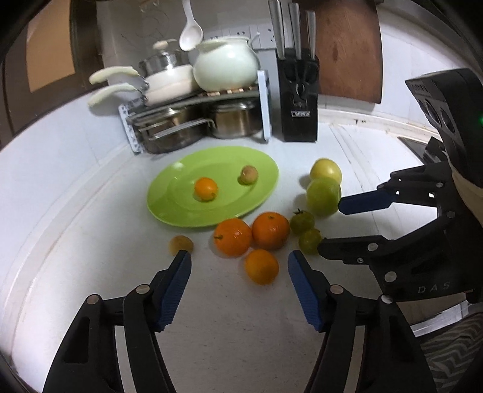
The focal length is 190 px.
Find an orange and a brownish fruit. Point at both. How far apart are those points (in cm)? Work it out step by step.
Orange: pixel (261, 267), depth ≈ 16.0 cm
Brownish fruit: pixel (249, 174), depth ≈ 27.8 cm
Gap across the image ≈ 10.1 cm
Depth gap = 27.8 - 16.0 = 11.8 cm
Straight-line distance = sqrt(gap across the image^2 + depth gap^2) = sqrt(10.1^2 + 11.8^2) = 15.5 cm
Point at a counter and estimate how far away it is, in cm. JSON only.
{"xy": [91, 242], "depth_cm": 24.3}
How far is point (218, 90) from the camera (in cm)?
35.1
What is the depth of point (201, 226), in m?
0.218
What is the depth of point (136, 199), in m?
0.318
